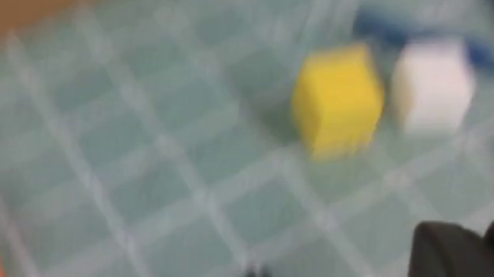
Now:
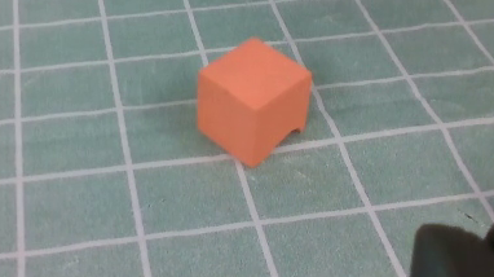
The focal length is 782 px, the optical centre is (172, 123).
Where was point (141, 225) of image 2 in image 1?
out of view
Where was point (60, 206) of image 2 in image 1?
out of view
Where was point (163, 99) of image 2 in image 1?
out of view
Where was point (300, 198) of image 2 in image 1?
out of view
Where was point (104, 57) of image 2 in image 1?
out of view
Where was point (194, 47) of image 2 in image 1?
out of view
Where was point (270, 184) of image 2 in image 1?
out of view
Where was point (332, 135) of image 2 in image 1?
out of view
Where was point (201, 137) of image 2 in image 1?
out of view
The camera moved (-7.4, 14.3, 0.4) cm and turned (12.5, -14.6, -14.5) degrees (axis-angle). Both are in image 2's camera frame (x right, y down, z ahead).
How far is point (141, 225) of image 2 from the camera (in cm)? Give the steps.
Match in image 1: out of view, so can't triangulate
Depth by eye: about 32.3 cm
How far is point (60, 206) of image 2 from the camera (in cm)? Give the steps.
Match in image 1: out of view, so can't triangulate
Depth by eye: about 33.2 cm
